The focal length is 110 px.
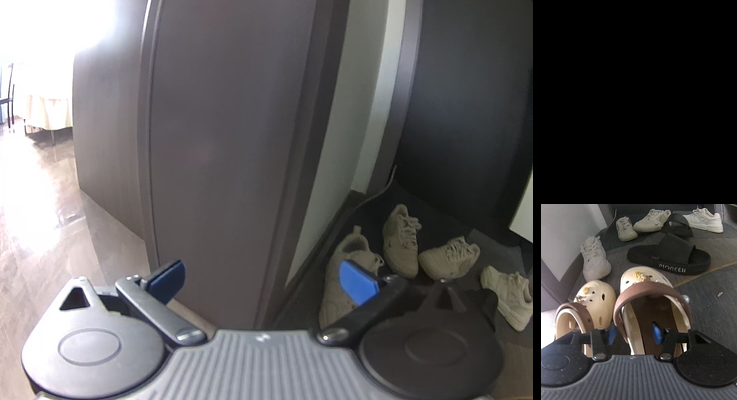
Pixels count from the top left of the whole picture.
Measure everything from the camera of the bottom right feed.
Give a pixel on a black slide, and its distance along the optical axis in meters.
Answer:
(669,254), 0.277 meters

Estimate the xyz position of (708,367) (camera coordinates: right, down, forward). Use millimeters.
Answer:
(37, 35, 43)

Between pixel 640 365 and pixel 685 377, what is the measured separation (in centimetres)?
2.4

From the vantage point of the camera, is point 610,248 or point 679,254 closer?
point 679,254

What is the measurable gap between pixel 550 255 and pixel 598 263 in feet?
0.680

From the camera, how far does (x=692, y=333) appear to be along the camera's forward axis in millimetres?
83

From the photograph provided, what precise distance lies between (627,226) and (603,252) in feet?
0.810

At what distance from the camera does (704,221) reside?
409 millimetres

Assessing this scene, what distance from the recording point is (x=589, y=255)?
1.143 feet

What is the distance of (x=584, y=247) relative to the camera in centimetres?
36.9

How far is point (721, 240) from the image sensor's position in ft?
1.168

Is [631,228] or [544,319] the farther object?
[631,228]

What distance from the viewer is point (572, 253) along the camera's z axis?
0.426 m

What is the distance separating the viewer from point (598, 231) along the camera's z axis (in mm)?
706

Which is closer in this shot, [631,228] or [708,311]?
[708,311]

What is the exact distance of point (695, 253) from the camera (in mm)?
281

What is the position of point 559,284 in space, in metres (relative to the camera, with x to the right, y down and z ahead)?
(-0.292, -0.064, 0.336)

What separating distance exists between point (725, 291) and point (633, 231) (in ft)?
1.657
